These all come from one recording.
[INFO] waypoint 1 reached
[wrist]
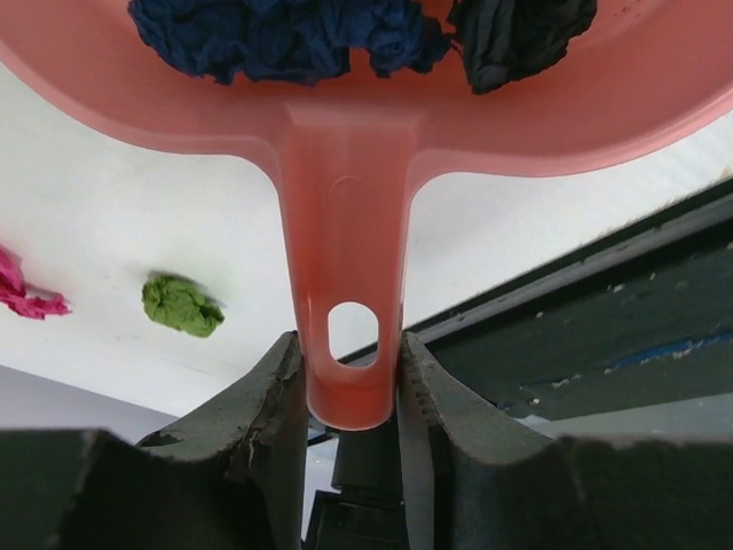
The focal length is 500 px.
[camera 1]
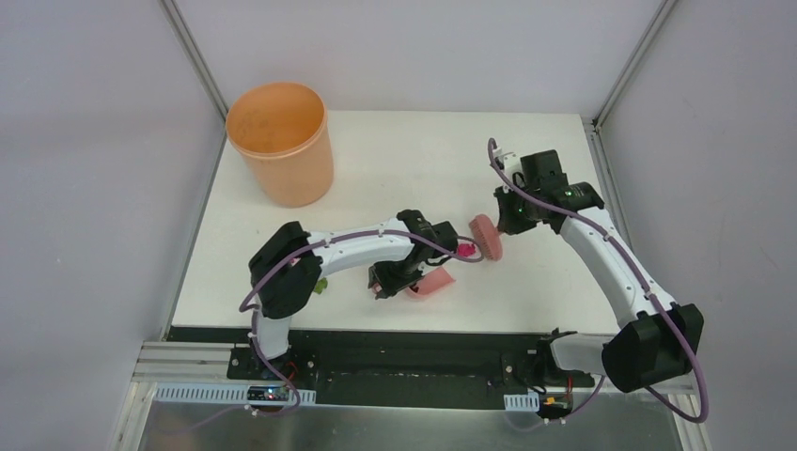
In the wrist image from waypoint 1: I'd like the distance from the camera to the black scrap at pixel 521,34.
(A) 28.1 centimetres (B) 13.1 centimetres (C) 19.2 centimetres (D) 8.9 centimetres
D
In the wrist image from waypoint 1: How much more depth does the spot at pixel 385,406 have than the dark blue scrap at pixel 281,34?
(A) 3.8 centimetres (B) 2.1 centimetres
A
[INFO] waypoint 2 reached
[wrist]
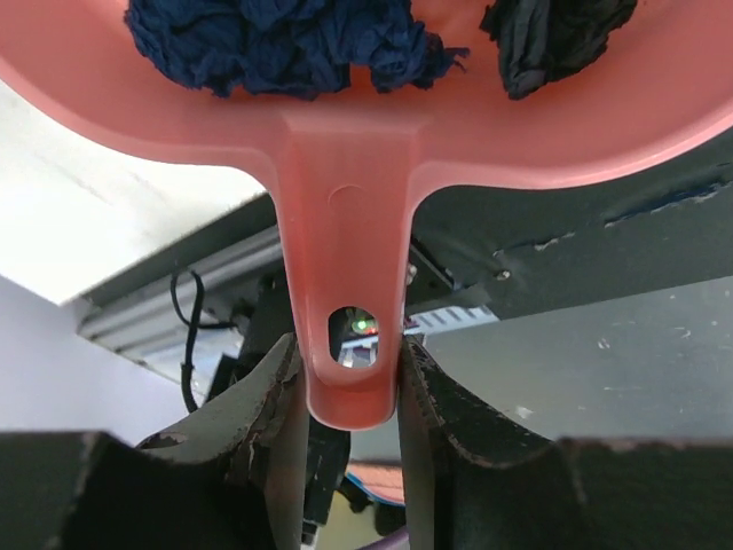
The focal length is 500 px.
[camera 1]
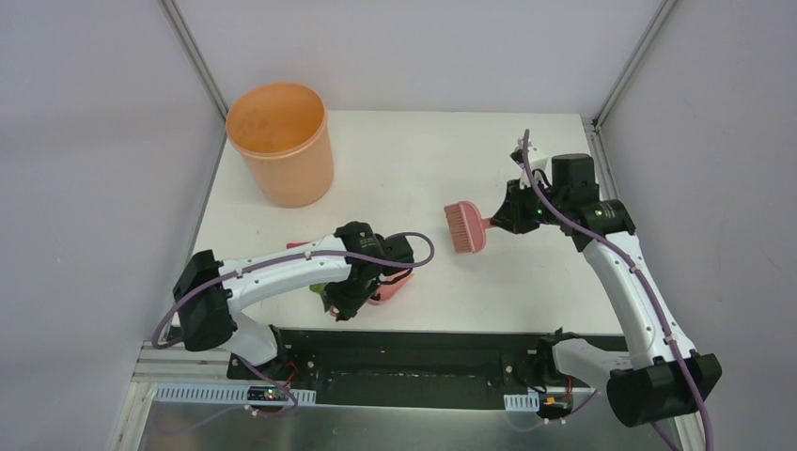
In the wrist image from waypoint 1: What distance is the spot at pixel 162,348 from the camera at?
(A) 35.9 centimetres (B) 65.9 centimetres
A
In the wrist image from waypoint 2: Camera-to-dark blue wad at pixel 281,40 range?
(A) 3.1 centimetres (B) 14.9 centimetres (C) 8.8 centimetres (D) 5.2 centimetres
C
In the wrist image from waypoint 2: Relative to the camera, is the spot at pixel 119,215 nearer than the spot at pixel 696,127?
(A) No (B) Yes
A
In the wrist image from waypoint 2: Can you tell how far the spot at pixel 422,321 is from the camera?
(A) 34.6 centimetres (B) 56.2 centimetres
A
